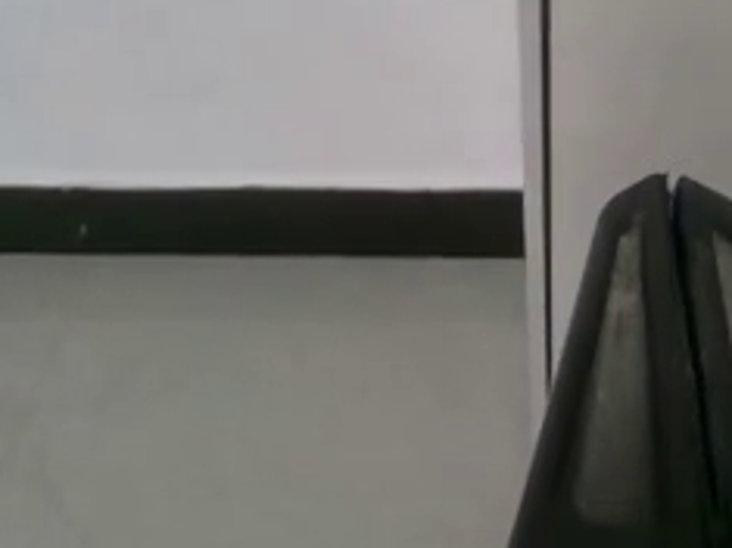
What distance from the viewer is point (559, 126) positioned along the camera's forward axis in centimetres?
38.7

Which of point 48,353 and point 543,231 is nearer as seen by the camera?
point 543,231

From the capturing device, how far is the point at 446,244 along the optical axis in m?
0.75

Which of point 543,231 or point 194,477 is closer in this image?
point 543,231

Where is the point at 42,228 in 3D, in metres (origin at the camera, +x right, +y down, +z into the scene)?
(-0.230, -0.033, 0.801)

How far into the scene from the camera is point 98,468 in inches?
27.10

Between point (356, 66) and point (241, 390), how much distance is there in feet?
0.75

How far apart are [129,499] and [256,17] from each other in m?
0.31

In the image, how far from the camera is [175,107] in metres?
0.72

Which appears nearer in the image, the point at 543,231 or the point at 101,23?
the point at 543,231

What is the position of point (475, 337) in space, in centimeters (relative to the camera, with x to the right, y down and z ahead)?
(7.6, 4.5, 70.8)

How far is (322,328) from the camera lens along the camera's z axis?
733mm

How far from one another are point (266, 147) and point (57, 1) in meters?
0.15

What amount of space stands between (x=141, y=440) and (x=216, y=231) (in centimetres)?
16.4

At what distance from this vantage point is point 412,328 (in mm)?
720

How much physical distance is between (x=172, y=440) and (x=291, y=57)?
0.849ft

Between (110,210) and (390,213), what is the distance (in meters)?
0.20

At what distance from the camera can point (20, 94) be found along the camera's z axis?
0.73 m

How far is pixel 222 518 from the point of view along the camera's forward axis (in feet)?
2.13

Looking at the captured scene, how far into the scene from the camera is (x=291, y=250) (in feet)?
2.55

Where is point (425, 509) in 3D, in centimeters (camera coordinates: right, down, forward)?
(3.7, 14.5, 63.1)
